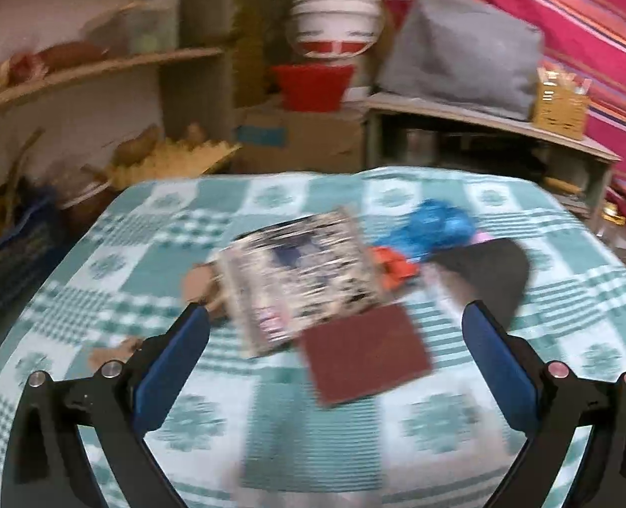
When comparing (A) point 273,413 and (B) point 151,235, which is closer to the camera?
(A) point 273,413

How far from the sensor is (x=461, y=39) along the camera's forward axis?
0.61 metres

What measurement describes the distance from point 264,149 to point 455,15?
2.164 feet

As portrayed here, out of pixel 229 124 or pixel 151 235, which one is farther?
pixel 229 124

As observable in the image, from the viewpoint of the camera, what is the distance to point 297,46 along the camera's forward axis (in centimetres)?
83.3

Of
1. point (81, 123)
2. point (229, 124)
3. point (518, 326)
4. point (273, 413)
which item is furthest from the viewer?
point (229, 124)

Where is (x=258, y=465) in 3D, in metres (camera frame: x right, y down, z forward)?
(-0.033, 0.122, 0.146)

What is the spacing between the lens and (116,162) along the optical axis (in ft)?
2.11

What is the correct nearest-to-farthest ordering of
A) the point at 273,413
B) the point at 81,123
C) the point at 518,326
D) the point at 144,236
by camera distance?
1. the point at 273,413
2. the point at 518,326
3. the point at 144,236
4. the point at 81,123

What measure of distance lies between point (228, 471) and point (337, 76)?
0.81m

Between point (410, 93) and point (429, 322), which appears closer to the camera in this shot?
point (429, 322)

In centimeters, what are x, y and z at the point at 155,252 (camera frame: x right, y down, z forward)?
(-17.4, 0.2, 31.0)

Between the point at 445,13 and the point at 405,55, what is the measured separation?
0.20 m

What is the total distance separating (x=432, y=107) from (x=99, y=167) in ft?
2.85

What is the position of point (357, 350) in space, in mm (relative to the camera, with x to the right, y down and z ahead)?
(28, 63, 193)

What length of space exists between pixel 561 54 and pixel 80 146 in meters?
1.49

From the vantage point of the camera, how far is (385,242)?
263mm

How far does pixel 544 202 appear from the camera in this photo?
1.253ft

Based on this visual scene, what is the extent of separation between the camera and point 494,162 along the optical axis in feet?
2.63

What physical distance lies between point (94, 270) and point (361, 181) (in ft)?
1.18

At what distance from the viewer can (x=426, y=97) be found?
2.624ft

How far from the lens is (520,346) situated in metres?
0.07

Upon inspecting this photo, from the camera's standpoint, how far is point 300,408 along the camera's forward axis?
178 millimetres
